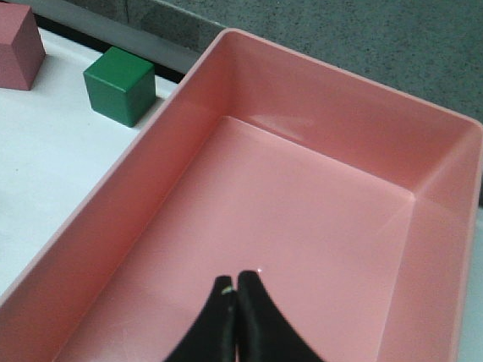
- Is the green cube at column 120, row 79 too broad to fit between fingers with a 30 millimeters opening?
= Yes
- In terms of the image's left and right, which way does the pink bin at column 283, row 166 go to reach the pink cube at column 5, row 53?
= left
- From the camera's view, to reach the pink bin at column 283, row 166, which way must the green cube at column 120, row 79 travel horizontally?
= right
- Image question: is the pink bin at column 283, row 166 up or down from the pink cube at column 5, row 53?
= down
